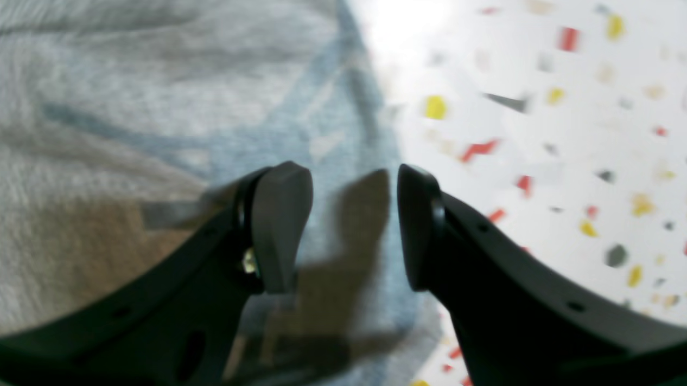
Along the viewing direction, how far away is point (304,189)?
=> Roughly 0.107 meters.
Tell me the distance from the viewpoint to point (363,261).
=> It's 0.139 meters away.
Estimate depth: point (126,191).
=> Looks like 0.112 meters.
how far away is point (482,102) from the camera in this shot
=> The depth is 0.132 meters.
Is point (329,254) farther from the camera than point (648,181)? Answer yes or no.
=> No
